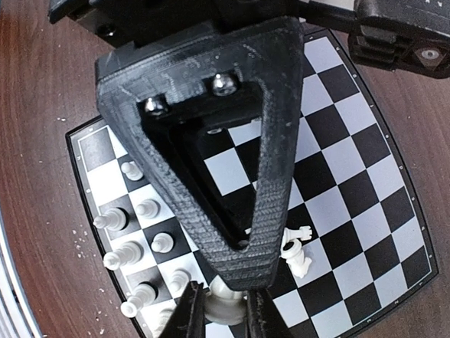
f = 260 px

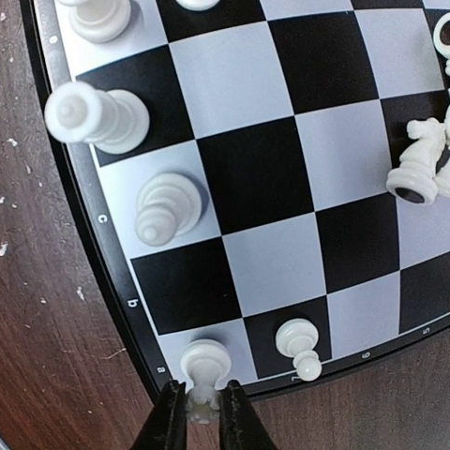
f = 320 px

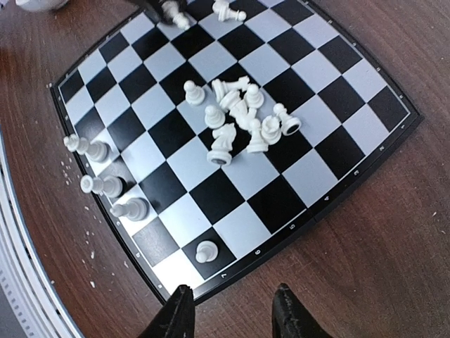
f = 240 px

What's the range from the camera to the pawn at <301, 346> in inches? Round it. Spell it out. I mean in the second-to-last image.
four inches
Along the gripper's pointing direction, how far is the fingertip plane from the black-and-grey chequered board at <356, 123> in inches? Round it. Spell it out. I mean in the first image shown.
five inches
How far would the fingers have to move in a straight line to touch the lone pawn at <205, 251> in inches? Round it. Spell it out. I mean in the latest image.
three inches
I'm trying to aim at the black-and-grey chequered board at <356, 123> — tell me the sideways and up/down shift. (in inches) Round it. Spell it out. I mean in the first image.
right: five inches, then up: one inch
